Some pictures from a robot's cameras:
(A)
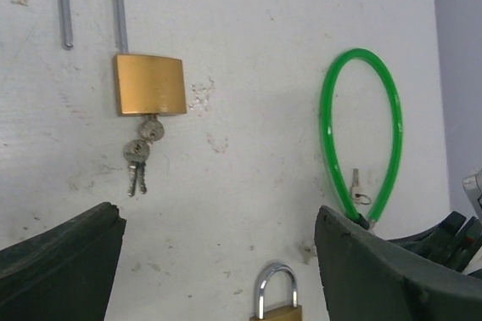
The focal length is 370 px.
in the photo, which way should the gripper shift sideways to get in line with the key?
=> left
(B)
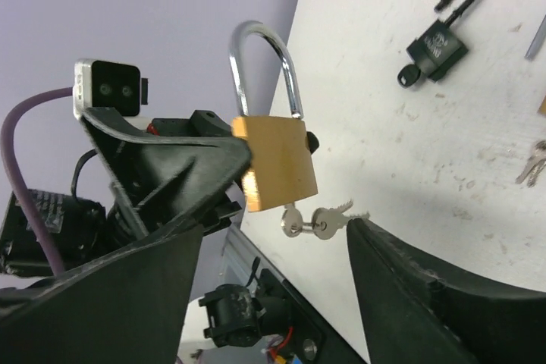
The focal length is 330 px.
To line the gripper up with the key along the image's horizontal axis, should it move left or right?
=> right
